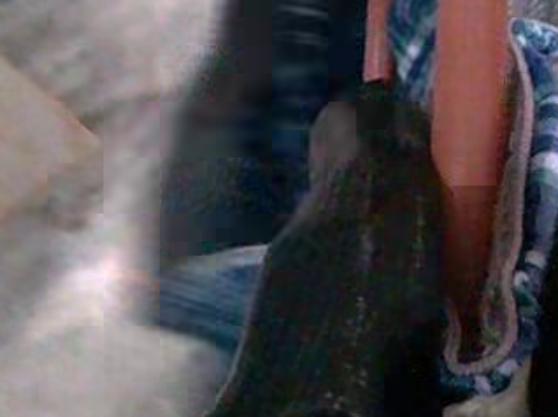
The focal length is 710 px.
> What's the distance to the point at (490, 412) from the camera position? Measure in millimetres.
62 mm.
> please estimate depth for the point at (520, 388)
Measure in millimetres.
62 mm.
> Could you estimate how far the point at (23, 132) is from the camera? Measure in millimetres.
1010 mm.
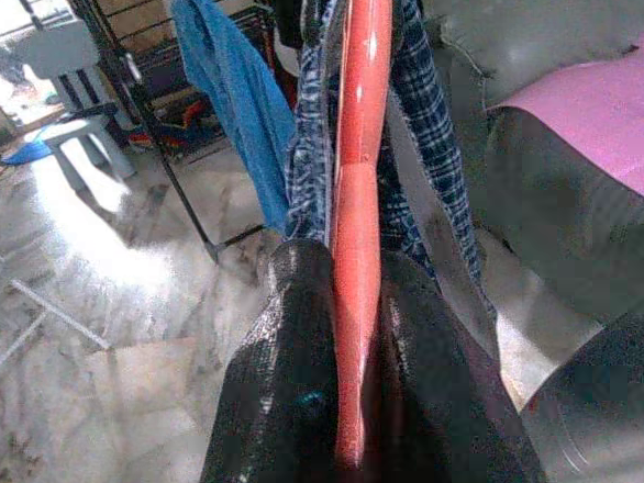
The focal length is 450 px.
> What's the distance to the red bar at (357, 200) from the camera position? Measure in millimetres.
87 mm.
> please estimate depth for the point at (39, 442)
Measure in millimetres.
1027 mm.
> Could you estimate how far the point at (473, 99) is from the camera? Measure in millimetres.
939 mm.
